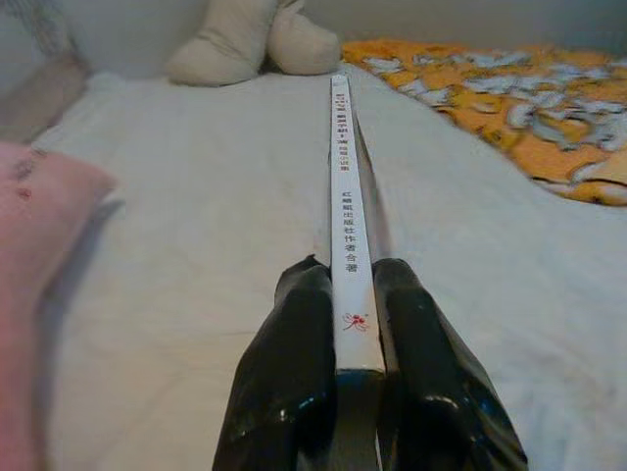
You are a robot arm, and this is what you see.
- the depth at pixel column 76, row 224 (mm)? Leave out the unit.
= 389
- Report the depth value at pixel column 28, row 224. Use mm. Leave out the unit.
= 325
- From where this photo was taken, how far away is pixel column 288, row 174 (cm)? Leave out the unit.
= 59.8
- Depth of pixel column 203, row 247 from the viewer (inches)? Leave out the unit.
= 17.5
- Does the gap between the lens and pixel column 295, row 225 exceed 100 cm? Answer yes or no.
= no
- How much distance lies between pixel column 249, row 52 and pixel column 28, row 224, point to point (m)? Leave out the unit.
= 0.862
